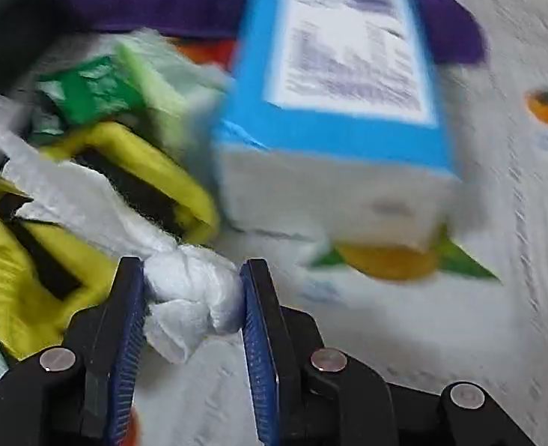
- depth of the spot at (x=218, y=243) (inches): 7.8
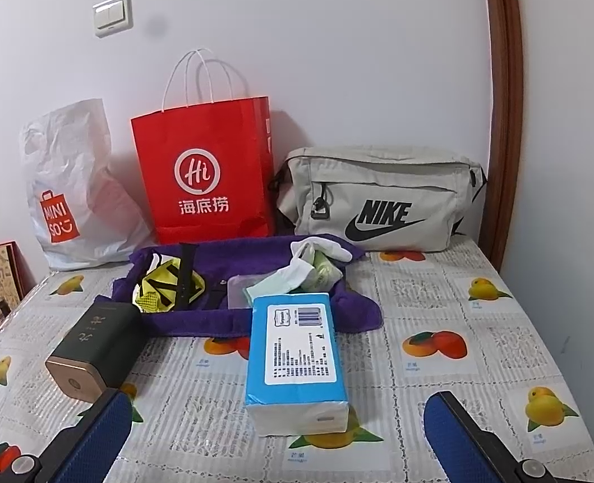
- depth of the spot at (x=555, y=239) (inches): 20.3
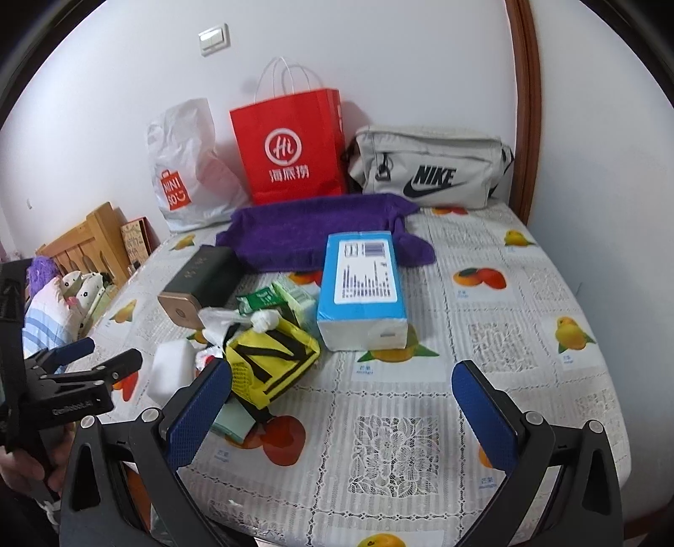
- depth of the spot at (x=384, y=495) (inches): 6.4
